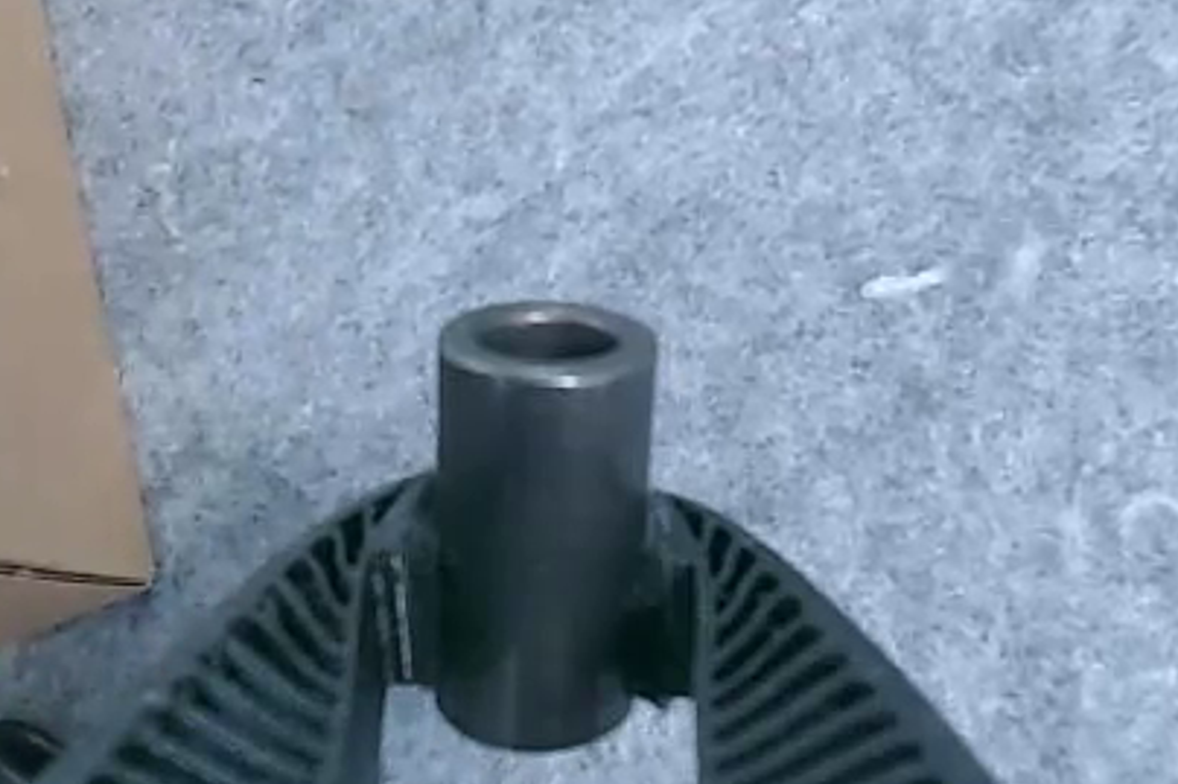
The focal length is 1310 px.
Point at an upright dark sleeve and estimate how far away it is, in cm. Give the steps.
Pixel: (543, 447)
Edge pixels: (533, 751), (550, 302)
Apparent size = √((550 − 533)² + (751 − 302)²) = 449 px
Physical size ≈ 4.1 cm
Depth = focal length × physical size / apparent size = 1310 × 4.1 / 449 = 12.0 cm
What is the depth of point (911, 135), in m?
0.22
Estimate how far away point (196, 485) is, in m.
0.23
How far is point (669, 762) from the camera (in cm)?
19.7
